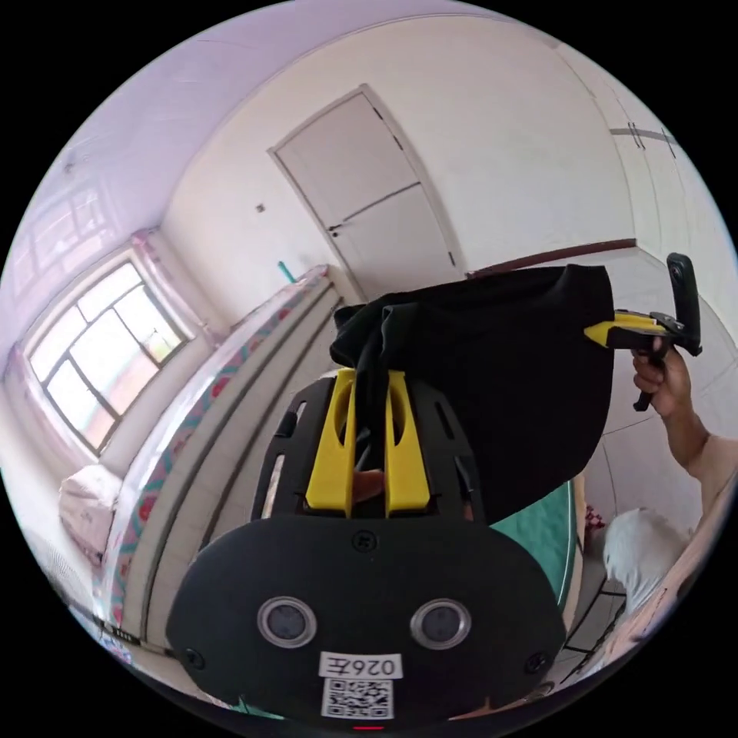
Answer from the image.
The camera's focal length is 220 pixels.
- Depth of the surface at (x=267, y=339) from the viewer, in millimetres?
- 1612 millimetres
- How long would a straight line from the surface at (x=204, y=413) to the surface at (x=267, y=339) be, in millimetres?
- 765 millimetres
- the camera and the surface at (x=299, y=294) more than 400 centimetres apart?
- no
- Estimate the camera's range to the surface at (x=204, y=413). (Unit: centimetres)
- 109.0 centimetres
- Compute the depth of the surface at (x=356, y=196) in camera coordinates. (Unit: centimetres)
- 176.4 centimetres
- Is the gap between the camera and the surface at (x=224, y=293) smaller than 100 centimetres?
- no
